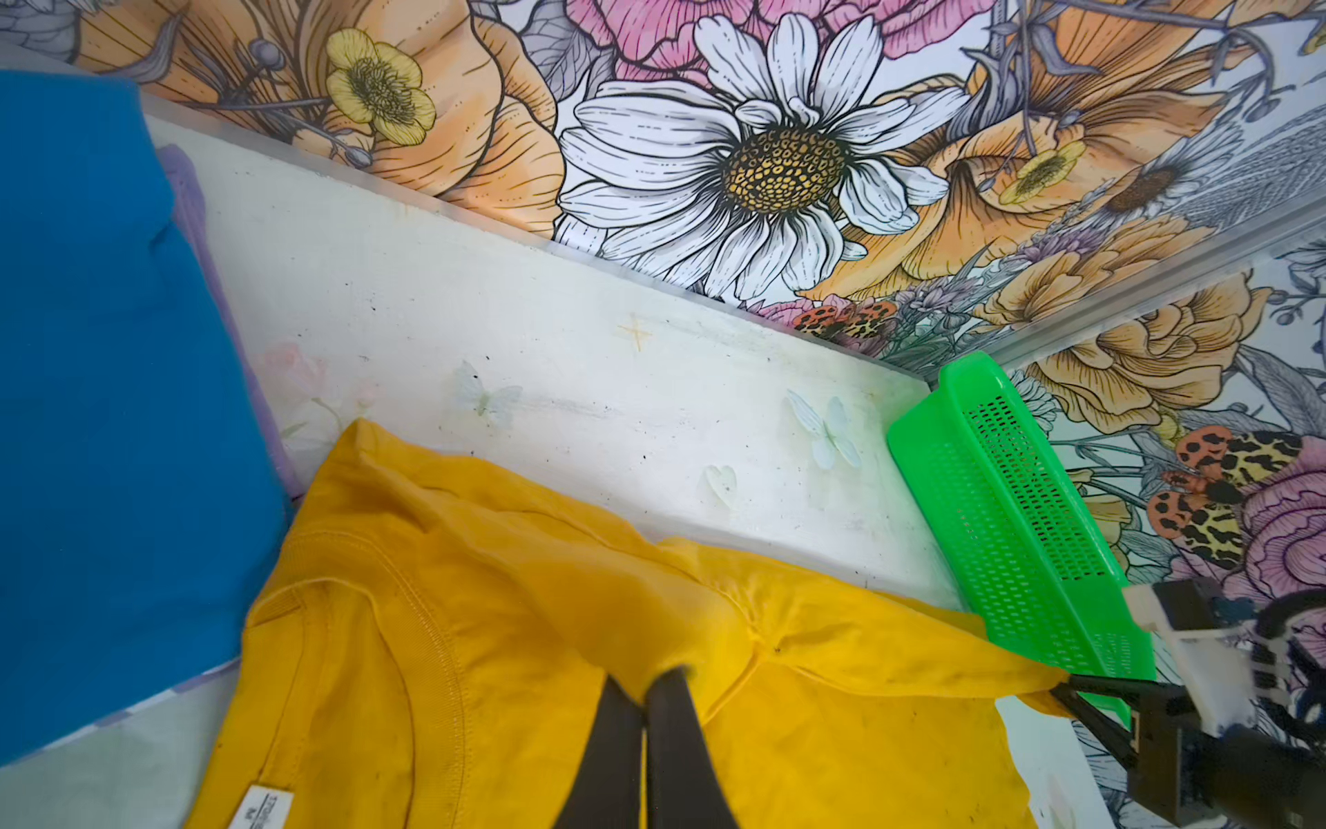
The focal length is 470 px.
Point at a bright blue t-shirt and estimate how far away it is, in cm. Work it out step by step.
Position in the image: (107, 394)
Edge pixels: (147, 126), (147, 700)
Size in pixels = 700 − 126 = 574 px
Physical size ≈ 19.6 cm
Distance from the camera = focal length × physical size / size in pixels = 470 × 19.6 / 574 = 16.0 cm
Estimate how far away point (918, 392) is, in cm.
70.0
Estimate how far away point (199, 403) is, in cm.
17.3
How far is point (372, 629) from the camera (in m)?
0.202
